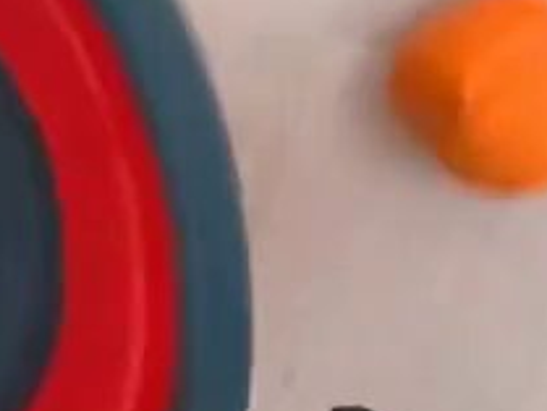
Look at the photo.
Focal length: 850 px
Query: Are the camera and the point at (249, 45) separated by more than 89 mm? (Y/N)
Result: Y
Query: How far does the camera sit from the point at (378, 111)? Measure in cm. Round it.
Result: Approximately 20 cm.
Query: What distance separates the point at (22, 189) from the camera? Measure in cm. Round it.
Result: It's roughly 18 cm from the lens.
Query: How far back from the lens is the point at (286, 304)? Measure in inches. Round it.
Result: Around 8 in.
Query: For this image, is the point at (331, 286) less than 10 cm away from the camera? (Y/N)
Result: N
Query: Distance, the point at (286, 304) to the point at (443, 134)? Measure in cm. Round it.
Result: Straight line: 6 cm.
